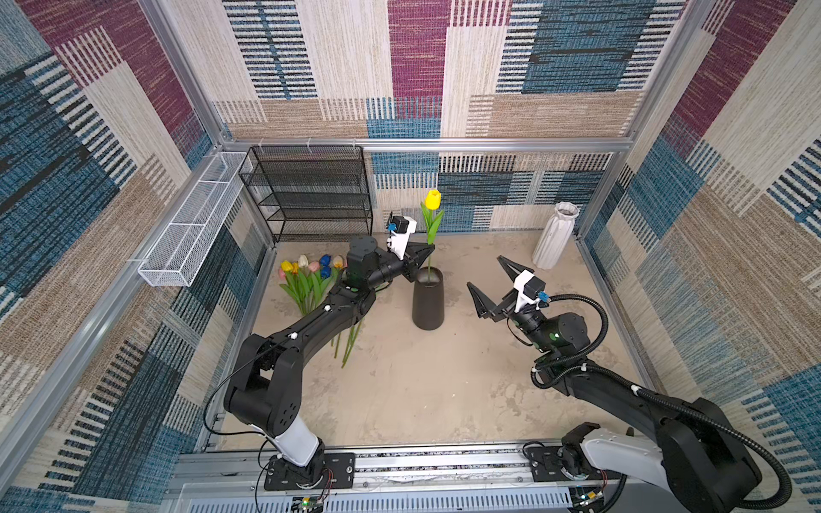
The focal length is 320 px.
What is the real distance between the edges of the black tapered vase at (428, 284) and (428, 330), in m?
0.172
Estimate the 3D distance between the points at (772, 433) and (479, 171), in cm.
91.8
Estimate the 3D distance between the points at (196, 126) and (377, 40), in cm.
52.8
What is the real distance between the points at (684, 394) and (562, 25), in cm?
95.2
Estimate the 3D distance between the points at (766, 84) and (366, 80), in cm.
83.0
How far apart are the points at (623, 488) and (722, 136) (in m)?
0.800
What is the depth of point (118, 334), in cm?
62.1
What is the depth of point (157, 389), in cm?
71.1
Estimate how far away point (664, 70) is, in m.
0.830
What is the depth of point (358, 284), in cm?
69.1
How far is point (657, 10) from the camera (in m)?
0.754
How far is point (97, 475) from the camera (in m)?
0.572
